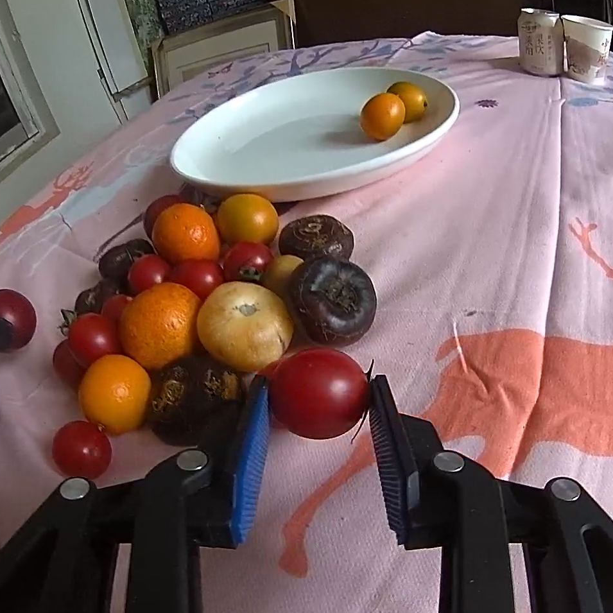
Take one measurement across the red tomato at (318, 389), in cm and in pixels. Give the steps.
True span ≈ 2.9 cm
Edges: (309, 347), (329, 438)
Span in the image = √((329 - 309)² + (438 - 347)²) = 93 px
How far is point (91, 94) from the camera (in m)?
1.216
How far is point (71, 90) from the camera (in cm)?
113.4
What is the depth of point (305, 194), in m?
0.250
